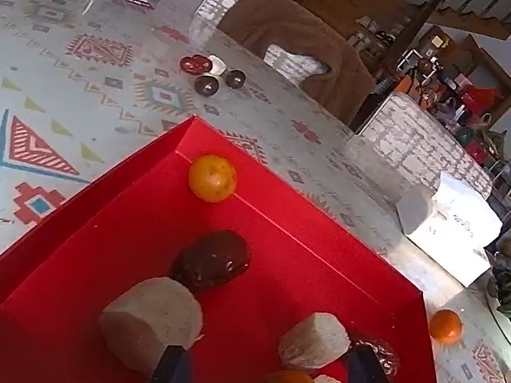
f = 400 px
Is the 2 centimetres opening of the gripper too small for the small orange near x=211, y=177? Answer yes or no.
Yes.
right or left: where does the red tray near x=64, y=268 have to go to get to the small orange near x=211, y=177?
Right.
In the image, is the small orange near x=211, y=177 down or up with respect to the red tray near x=64, y=268?
Up.
From where the camera sits, is the red tray near x=64, y=268 closer or farther than the small orange near x=211, y=177?
Closer.
So in this shot, is the dark red fruit near x=209, y=259 right or left of the red tray near x=64, y=268?
Right.
In the picture, does the path from the small orange near x=211, y=177 to the dark red fruit near x=209, y=259 go down or up?
Down.
